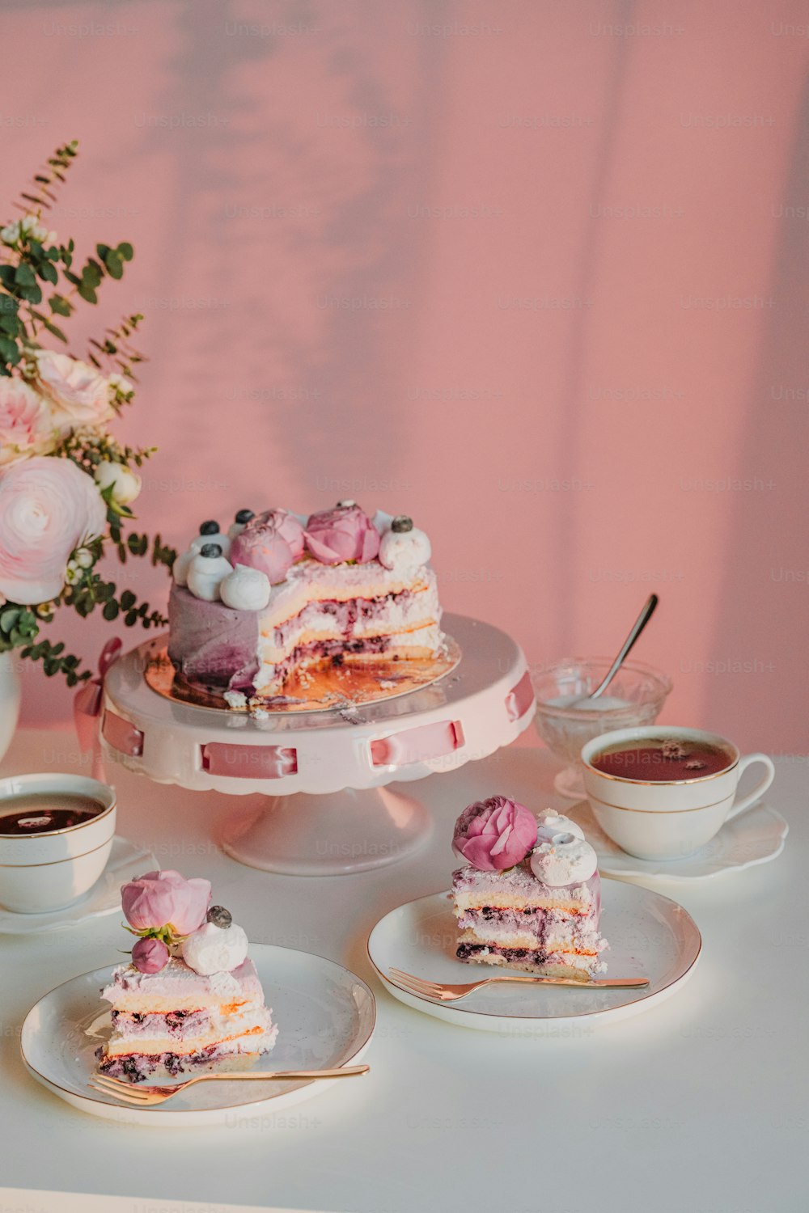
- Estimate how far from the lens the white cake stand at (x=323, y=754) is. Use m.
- ~1.225 m.
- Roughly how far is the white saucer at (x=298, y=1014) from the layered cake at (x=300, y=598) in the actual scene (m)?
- ~0.375 m.
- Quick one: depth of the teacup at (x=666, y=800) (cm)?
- ~126.3 cm.
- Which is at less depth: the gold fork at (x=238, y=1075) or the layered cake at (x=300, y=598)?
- The gold fork.
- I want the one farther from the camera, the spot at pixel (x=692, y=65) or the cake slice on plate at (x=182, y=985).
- The spot at pixel (x=692, y=65).
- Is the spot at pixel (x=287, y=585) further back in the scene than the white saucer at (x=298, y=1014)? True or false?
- True.
